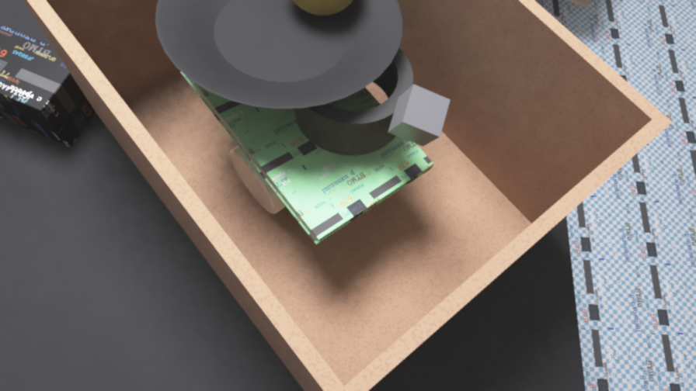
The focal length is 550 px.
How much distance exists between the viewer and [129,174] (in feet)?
1.878

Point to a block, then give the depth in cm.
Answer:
[419, 115], 41.1 cm

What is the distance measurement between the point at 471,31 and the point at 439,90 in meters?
0.101

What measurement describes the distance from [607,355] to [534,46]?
3.357ft

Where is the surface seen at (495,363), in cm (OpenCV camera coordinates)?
(14.2, 16.2, 52.5)

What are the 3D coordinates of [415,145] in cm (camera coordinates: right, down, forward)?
(6.4, -4.7, 51.1)

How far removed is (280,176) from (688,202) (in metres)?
1.316

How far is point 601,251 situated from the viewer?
52.06 inches

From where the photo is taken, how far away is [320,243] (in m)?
0.556

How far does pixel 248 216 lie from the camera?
1.840 ft

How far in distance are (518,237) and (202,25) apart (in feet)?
0.995

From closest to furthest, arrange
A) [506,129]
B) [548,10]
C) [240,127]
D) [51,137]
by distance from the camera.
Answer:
[240,127] < [506,129] < [51,137] < [548,10]

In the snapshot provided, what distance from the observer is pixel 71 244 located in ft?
1.767

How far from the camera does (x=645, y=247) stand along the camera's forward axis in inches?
52.57

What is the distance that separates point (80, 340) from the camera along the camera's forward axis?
505 millimetres

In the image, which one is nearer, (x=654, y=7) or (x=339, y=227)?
(x=339, y=227)

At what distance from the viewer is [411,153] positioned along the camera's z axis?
0.505 metres

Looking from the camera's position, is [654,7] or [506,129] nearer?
[506,129]
